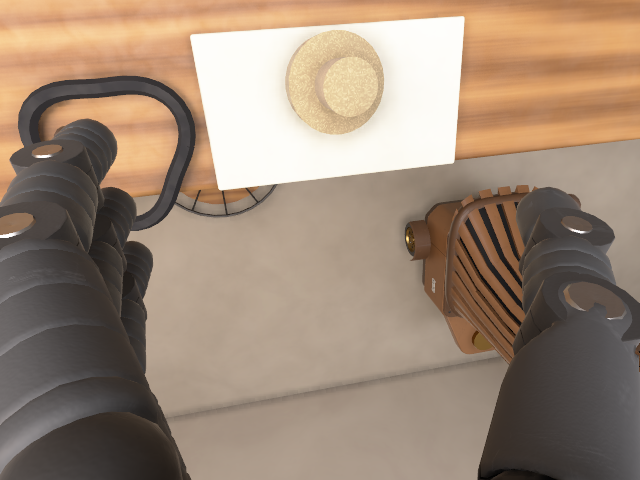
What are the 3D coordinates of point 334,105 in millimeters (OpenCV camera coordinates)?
(16, -145, 419)

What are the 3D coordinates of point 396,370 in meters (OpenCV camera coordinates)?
(0.343, 0.584, 1.745)

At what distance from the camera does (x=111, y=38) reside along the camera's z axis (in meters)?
0.470

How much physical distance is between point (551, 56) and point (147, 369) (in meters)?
1.591

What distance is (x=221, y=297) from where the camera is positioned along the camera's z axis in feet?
4.756

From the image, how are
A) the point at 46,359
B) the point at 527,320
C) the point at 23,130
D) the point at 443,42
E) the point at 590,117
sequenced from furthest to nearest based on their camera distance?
the point at 590,117
the point at 443,42
the point at 23,130
the point at 527,320
the point at 46,359

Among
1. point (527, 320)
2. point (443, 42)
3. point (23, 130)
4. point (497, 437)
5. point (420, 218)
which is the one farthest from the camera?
point (420, 218)

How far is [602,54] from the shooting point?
58.0 centimetres

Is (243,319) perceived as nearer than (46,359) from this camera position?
No

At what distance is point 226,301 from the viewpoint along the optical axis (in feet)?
4.790

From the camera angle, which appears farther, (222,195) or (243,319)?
(243,319)

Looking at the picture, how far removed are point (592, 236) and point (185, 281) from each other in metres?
1.415

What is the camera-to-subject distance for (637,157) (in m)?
1.510

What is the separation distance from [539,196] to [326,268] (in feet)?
4.441

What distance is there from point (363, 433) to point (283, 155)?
1.299 meters

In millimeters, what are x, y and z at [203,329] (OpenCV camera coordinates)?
(-446, 343, 1492)

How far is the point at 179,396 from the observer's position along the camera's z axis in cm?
160.1

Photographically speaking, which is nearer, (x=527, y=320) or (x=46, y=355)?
(x=46, y=355)

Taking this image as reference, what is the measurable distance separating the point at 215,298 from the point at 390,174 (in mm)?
781

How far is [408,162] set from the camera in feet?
1.930

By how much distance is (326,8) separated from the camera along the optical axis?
1.625 ft

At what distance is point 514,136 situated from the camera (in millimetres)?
609

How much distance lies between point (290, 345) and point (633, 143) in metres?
1.539
